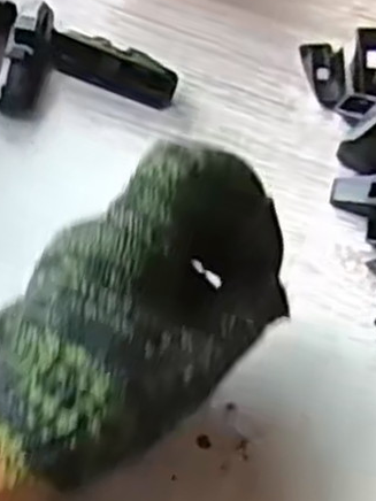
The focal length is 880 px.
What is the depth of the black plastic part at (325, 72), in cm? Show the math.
Edge pixels: (323, 42), (330, 110)
Physical size ~ 3.7 cm
Apparent size = sqrt((330 - 323)**2 + (110 - 42)**2) = 68 px
Depth = focal length * physical size / apparent size = 880 * 3.7 / 68 = 47.9 cm
